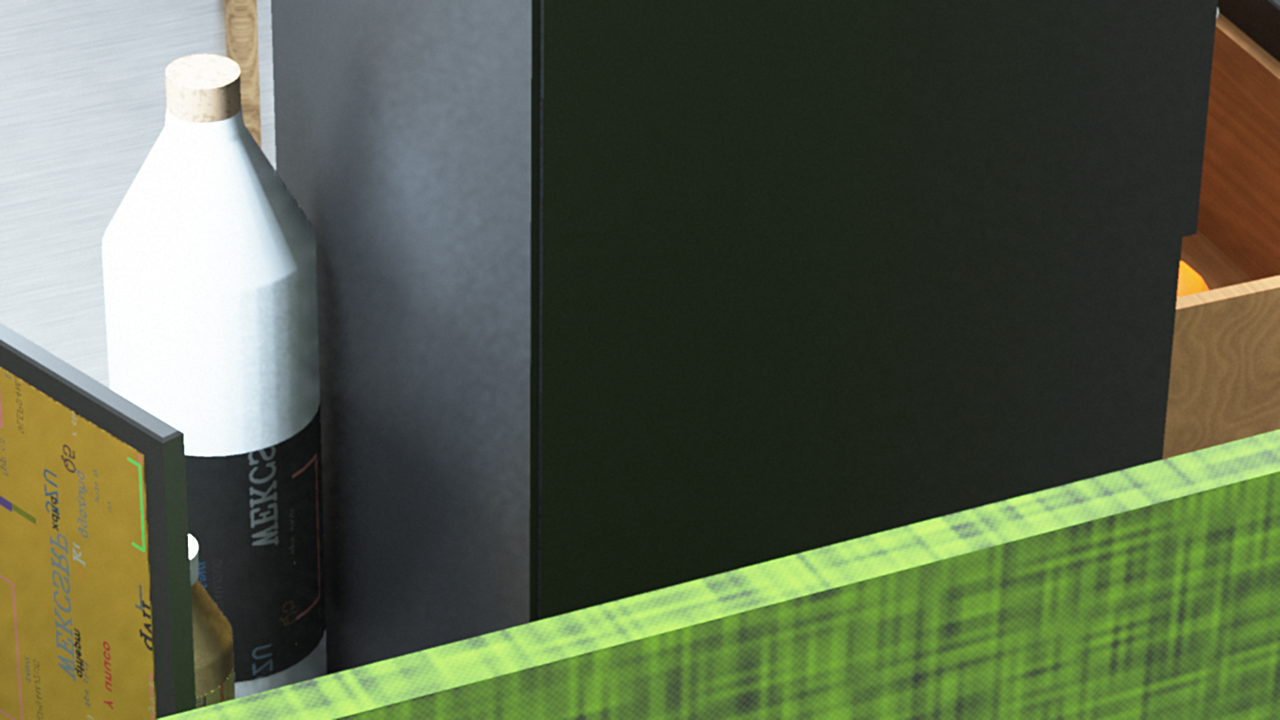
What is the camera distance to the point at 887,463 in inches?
68.05

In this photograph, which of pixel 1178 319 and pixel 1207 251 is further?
pixel 1207 251

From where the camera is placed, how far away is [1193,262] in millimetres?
2007

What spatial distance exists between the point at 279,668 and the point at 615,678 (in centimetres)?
66.4

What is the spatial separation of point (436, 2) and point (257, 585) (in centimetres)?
33.0

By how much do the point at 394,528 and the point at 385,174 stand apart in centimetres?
16.5

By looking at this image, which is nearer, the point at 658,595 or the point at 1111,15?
the point at 658,595

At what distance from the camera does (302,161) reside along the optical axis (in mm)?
1856

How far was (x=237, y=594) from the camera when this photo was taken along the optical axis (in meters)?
1.878

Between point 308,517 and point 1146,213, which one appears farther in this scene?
point 308,517

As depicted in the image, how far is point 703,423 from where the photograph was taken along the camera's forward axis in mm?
1682

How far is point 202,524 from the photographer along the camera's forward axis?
1.858 meters

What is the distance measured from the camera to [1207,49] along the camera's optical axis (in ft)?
5.589

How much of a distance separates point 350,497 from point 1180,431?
1.163 feet

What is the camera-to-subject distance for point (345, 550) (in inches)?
75.18

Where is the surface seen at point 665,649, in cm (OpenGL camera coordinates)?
(0.7, -8.2, -126.3)

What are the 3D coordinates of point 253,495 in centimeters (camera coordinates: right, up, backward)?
(-16.1, -5.7, -185.5)
